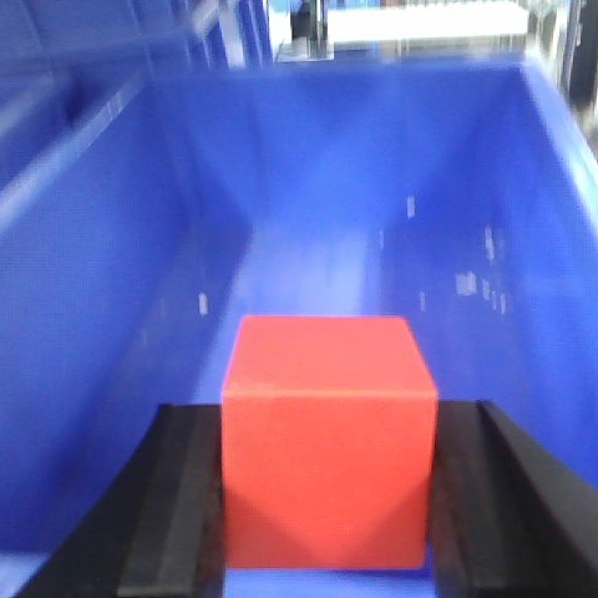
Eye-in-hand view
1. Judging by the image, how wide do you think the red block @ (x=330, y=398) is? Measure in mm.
34 mm
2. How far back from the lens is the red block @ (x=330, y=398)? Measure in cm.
9.9 cm
